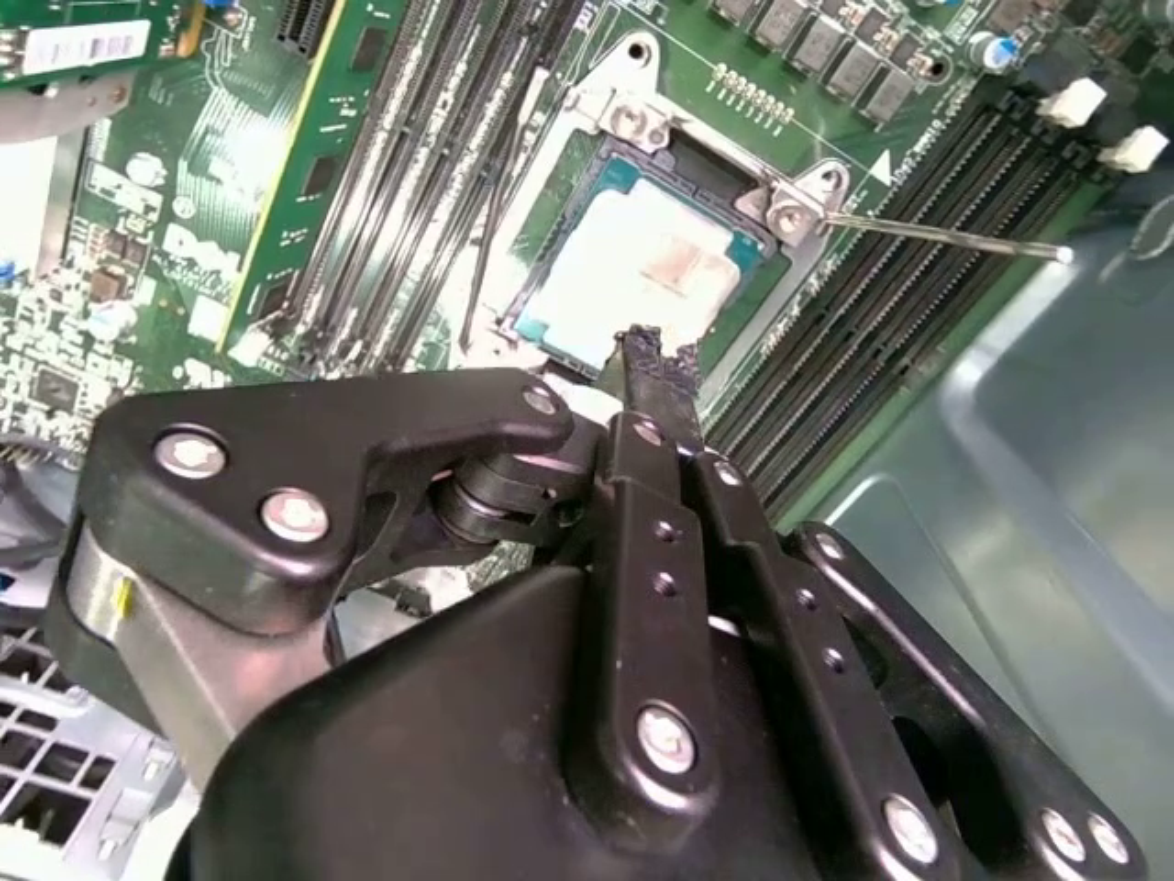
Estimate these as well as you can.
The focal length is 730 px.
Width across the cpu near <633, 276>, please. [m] 0.043 metres
